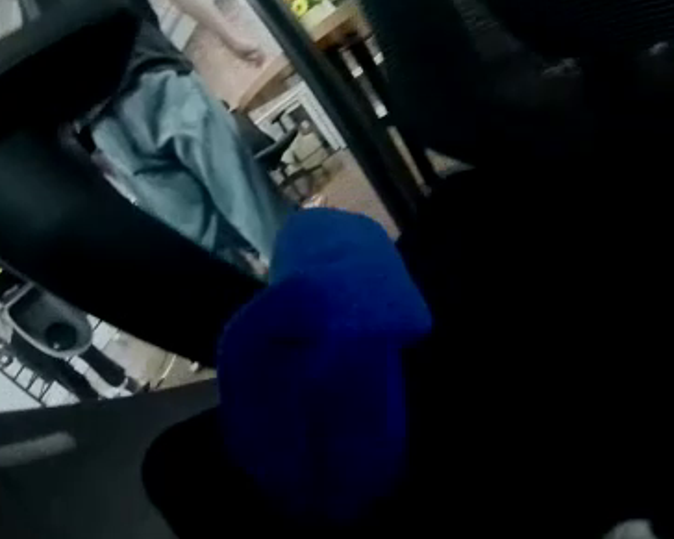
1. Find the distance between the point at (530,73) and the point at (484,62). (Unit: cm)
2.8
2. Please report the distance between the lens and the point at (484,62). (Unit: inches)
4.9
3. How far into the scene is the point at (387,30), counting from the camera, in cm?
13.3
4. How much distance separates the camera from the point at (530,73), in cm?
11.6
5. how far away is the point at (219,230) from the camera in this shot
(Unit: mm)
804
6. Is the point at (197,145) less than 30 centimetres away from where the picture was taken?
No
